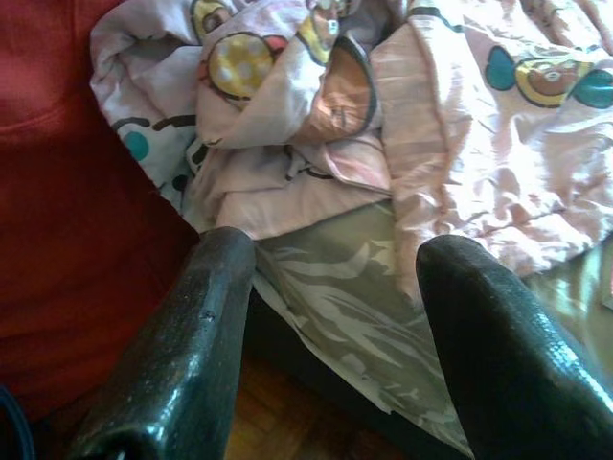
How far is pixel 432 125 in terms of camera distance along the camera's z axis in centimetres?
36.4

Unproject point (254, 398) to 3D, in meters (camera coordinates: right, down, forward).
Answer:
(-0.097, 0.300, 0.681)

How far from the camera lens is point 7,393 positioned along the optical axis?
1.488 feet

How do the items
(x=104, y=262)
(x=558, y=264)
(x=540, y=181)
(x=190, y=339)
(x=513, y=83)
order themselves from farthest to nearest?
1. (x=104, y=262)
2. (x=513, y=83)
3. (x=540, y=181)
4. (x=558, y=264)
5. (x=190, y=339)

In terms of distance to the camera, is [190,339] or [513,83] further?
[513,83]

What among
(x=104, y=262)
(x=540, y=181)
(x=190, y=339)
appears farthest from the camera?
(x=104, y=262)

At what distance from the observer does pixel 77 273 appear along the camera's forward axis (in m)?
0.49

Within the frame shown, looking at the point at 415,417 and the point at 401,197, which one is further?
the point at 415,417

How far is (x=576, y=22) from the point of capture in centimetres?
65.0

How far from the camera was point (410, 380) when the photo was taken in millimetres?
437

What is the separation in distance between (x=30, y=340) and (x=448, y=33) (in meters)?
0.60

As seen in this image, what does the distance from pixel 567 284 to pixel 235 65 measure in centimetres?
35.3

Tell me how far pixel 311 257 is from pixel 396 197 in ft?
0.35

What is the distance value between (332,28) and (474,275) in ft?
1.04

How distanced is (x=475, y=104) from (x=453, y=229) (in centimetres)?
13.6

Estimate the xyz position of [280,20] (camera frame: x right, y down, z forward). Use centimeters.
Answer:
(-2.8, -19.7, 37.0)

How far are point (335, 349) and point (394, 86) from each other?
29.9 cm

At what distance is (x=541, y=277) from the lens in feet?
1.13

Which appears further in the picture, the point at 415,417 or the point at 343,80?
the point at 415,417

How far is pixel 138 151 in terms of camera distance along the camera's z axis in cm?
36.9

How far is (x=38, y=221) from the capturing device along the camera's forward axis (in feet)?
1.38

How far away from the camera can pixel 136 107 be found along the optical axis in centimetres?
38.0

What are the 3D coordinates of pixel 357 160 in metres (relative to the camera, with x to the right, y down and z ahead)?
(0.046, -0.063, 0.367)
